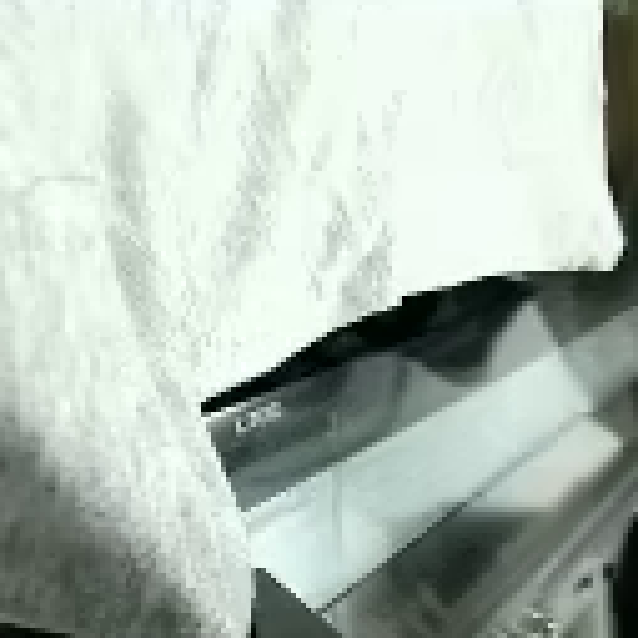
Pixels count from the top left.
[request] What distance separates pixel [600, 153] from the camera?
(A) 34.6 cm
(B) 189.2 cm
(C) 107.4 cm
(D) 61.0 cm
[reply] (D) 61.0 cm
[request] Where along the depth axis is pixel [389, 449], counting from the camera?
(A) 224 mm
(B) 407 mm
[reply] (B) 407 mm
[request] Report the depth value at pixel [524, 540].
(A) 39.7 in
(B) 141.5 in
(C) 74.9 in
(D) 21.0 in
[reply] (D) 21.0 in
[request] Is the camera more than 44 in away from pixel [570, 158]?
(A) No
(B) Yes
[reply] (A) No
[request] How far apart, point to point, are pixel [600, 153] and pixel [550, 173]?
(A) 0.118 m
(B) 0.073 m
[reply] (B) 0.073 m
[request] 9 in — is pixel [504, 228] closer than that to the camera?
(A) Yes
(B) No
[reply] (B) No
